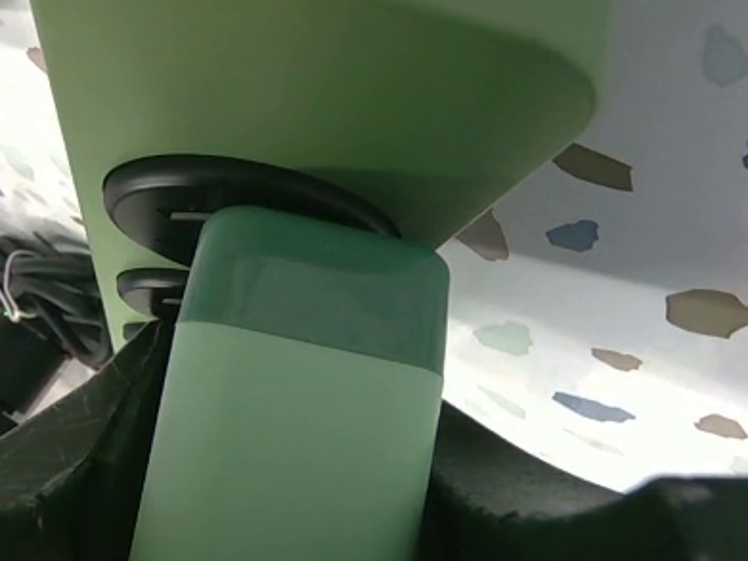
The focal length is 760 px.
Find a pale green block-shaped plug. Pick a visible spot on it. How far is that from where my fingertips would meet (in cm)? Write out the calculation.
Where the fingertips would meet: at (256, 334), depth: about 14.9 cm
Pale green block-shaped plug: at (287, 483), depth: about 7.7 cm
Forward = object depth - fingertip depth = 7.7 - 14.9 = -7.2 cm
Right of the fingertips: about 0.4 cm
Down from the fingertips: about 0.7 cm
Distance = sqrt(forward^2 + right^2 + down^2) = sqrt((-7.2)^2 + 0.4^2 + 0.7^2) = 7.2 cm
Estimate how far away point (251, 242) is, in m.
0.08
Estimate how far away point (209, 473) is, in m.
0.08
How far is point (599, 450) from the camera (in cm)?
19.4
